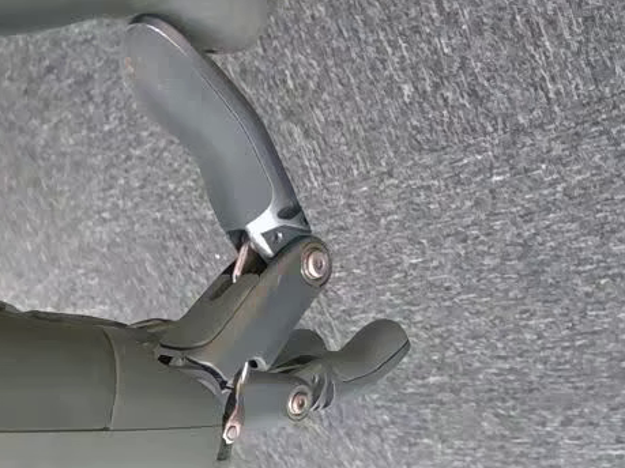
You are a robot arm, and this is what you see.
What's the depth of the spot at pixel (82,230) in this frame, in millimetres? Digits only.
936

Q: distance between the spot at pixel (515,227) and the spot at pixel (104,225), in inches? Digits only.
24.1

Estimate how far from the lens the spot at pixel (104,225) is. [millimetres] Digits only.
899

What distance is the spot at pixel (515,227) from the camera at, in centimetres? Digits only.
57.5

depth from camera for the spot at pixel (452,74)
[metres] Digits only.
0.551

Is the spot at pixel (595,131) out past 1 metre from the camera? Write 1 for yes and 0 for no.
0

